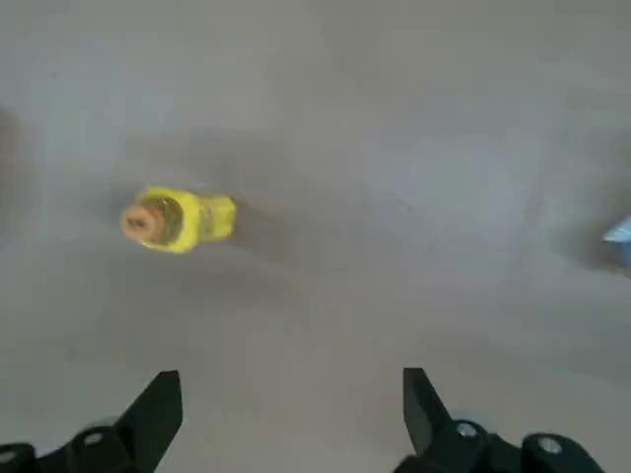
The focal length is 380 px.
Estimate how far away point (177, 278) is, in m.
0.538
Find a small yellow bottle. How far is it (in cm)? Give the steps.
Location: (168, 219)
Endpoints: (173, 251), (181, 190)
Apparent size = √((181 - 173)² + (251 - 190)²) = 62 px
True size ≈ 5.8 cm
Depth = focal length × true size / apparent size = 380 × 5.8 / 62 = 35.5 cm
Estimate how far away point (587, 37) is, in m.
0.498
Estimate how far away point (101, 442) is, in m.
0.095
